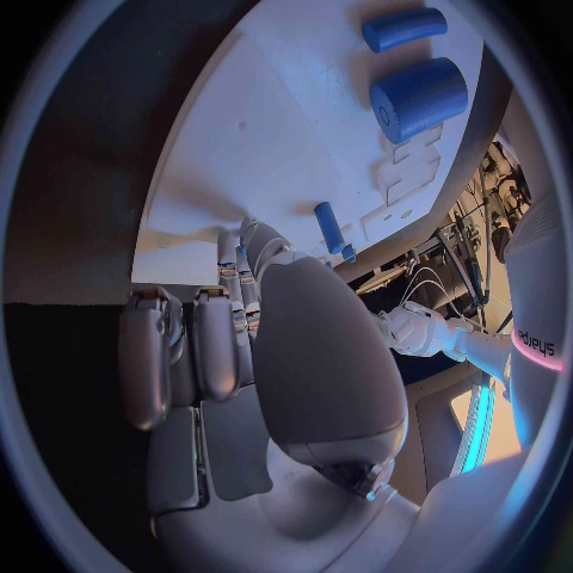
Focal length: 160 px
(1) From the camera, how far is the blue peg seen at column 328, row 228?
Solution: Approximately 0.135 meters.
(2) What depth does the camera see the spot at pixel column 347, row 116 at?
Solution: About 0.078 meters from the camera.
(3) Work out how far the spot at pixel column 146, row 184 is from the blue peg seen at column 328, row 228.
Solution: That's roughly 0.145 meters.
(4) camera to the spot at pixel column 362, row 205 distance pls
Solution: The spot at pixel column 362, row 205 sits about 0.179 meters away.
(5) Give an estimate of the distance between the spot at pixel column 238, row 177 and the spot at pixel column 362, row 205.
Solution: Close to 0.155 meters.
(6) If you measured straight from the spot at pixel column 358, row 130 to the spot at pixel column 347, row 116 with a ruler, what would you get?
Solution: It comes to 0.017 meters.
